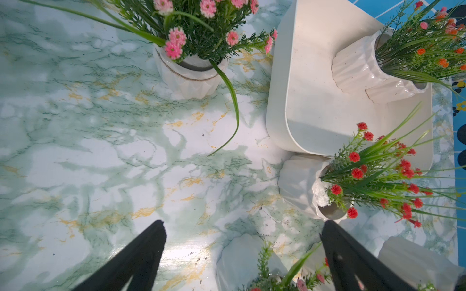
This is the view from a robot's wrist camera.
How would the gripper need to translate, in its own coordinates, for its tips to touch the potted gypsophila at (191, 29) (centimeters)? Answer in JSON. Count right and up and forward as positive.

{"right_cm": -3.9, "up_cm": 10.1, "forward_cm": 9.0}

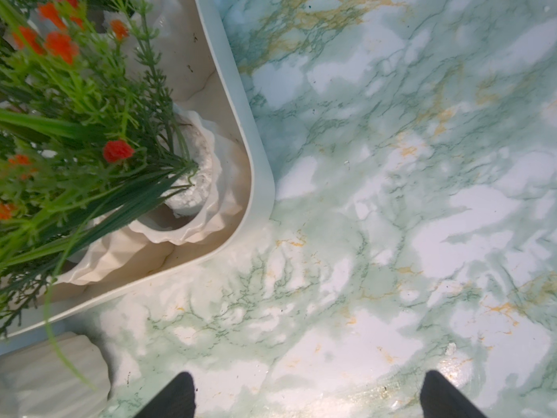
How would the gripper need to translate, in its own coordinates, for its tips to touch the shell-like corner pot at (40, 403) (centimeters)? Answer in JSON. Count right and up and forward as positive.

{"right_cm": -20.2, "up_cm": -11.2, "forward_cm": 6.6}

